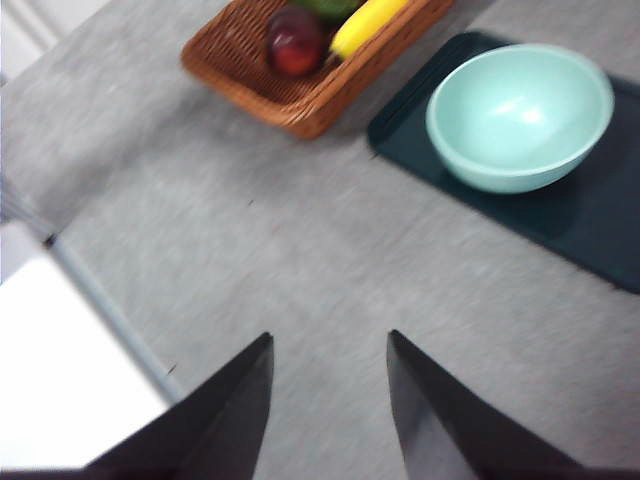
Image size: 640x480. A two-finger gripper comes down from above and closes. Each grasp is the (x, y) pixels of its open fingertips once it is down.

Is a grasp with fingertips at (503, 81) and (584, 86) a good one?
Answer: No

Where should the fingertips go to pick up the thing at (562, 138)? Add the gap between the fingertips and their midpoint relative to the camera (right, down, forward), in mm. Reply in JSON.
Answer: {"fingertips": [[527, 156], [582, 211]], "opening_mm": 58, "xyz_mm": [159, -40, 320]}

